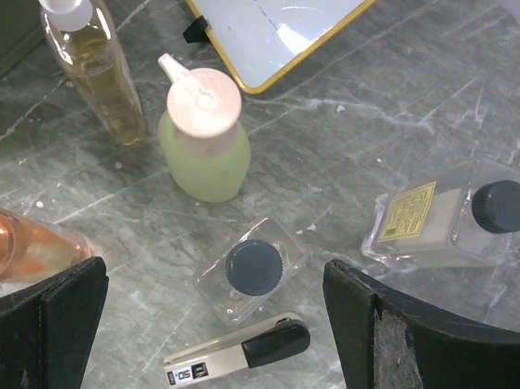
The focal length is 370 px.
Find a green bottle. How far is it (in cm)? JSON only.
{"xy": [204, 140], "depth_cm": 23.7}
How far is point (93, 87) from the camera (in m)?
0.284
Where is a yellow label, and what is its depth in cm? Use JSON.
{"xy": [409, 207], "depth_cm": 33.2}
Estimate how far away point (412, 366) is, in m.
0.081
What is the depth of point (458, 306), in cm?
41.5
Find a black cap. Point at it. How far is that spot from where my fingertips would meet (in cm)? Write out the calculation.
Where the fingertips would meet: pixel (221, 262), depth ≈ 14.9 cm
Black cap: pixel (496, 200), depth ≈ 24.4 cm
Ahead = object depth − fingertip depth = 24.4 − 14.9 = 9.5 cm
Right of the fingertips ≈ 18.3 cm
Down from the fingertips ≈ -3.0 cm
Straight-line distance = √(ahead² + right² + down²) = √(9.5² + 18.3² + (-3.0)²) = 20.8 cm
